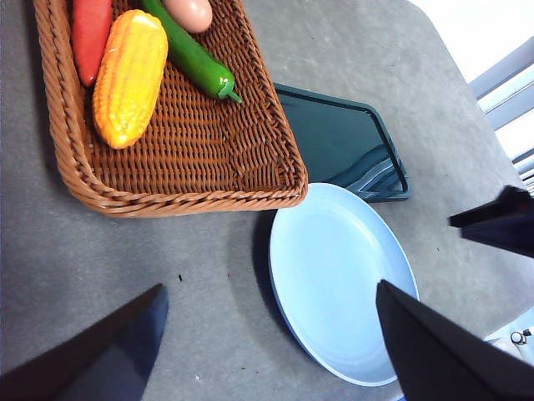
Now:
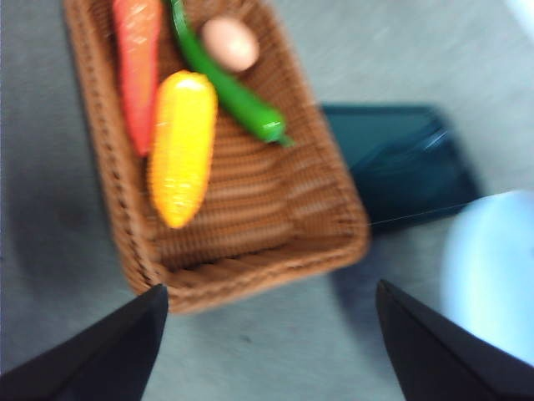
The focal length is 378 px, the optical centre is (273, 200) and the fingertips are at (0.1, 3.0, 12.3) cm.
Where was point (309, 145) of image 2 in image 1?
[257, 104]
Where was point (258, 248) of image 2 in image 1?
[201, 190]
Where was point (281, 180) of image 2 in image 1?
[228, 136]
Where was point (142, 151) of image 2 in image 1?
[89, 78]
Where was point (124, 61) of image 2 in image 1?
out of view
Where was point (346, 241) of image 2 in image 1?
[289, 188]
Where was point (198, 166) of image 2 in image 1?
[145, 90]
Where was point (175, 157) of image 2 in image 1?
[123, 78]
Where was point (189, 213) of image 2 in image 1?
[134, 134]
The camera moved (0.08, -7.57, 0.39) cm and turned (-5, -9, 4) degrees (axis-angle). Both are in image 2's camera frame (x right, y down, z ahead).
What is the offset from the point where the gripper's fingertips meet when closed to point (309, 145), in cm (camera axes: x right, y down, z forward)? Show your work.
Same point in image 1: (257, 104)
Lens distortion: small
Corrected for the turn = (257, 104) rotated by (5, 9, -4) degrees = (309, 67)
Disparity in y = 67 − 145 = -78 px
Pixels from centre = 67 − 200 = -133 px
Depth = (focal length × move down − pixels from centre × move ahead) ÷ disparity = (378 × (-7.57) − (-133) × 0.39) ÷ (-78) = (-2861.46 − (-51.87)) ÷ (-78) = -2809.59 ÷ (-78) = 36.0 cm
Right of the camera = (x − centre x) × depth ÷ focal length = (309 − 273) × 36.0 ÷ 378 = 3.4 cm
Down from the camera = (y − centre y) × depth ÷ focal length = (145 − 200) × 36.0 ÷ 378 = -5.2 cm
Offset = (right, down, depth) − fingertips = (3.4, -5.2, 36.0) − (0.1, 3.0, 12.3) = (3.3, -8.2, 23.7) cm
Between the fingers? no
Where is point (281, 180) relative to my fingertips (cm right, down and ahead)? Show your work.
Same point in image 1: (228, 136)
Lens distortion: small
Corrected for the turn = (228, 136) rotated by (5, 9, -4) degrees = (282, 103)
Disparity in y = 103 − 180 = -77 px
Pixels from centre = 103 − 200 = -97 px
Depth = (focal length × move down − pixels from centre × move ahead) ÷ disparity = (378 × (-7.57) − (-97) × 0.39) ÷ (-77) = (-2861.46 − (-37.83)) ÷ (-77) = -2823.63 ÷ (-77) = 36.7 cm
Right of the camera = (x − centre x) × depth ÷ focal length = (281 − 273) × 36.7 ÷ 378 = 0.8 cm
Down from the camera = (y − centre y) × depth ÷ focal length = (180 − 200) × 36.7 ÷ 378 = -1.9 cm
Offset = (right, down, depth) − fingertips = (0.8, -1.9, 36.7) − (0.1, 3.0, 12.3) = (0.7, -4.9, 24.4) cm
Between the fingers? no
